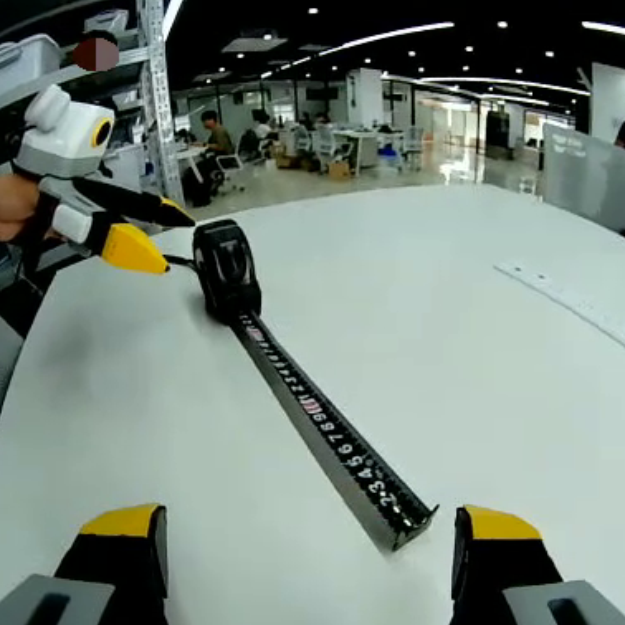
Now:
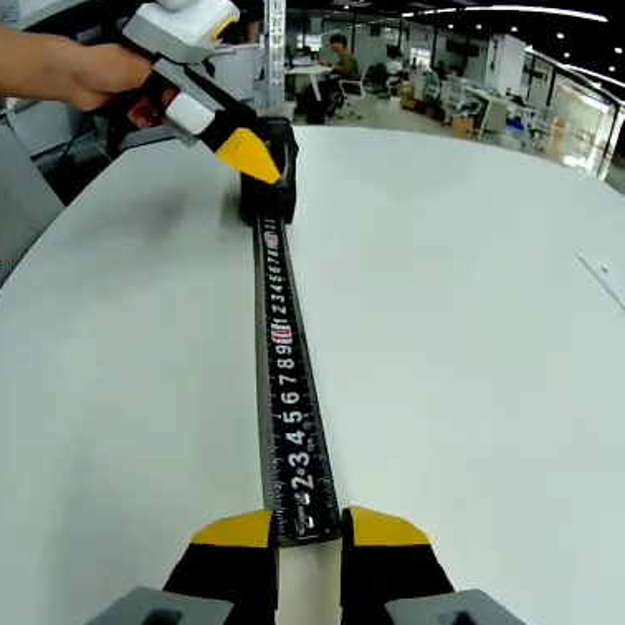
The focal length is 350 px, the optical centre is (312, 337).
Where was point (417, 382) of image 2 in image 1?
[417, 403]
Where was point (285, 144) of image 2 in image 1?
[242, 246]
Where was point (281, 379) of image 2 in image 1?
[331, 438]
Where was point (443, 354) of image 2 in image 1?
[426, 377]
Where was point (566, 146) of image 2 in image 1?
[439, 156]
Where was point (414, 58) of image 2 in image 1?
[279, 116]
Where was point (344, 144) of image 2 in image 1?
[256, 226]
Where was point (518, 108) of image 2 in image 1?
[386, 136]
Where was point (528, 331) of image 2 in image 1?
[477, 338]
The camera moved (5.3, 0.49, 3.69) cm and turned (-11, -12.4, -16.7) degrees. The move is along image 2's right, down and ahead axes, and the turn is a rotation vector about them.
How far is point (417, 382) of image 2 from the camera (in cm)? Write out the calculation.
In image 1: (417, 403)
Lens distortion: small
Corrected for the turn = (417, 403) rotated by (11, 12.4, 16.7) degrees = (486, 379)
Disparity in x = 486 − 417 = 69 px
Pixels from centre = 486 − 312 = 174 px
Depth = (focal length × move right − pixels from centre × move ahead) ÷ disparity = (350 × 5.3 − 174 × 3.69) ÷ 69 = (1855 − 642.06) ÷ 69 = 1212.94 ÷ 69 = 17.6 cm
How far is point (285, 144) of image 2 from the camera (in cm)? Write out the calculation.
In image 1: (242, 246)
Lens distortion: too large to triangulate
Estimated depth ≈ 25.3 cm
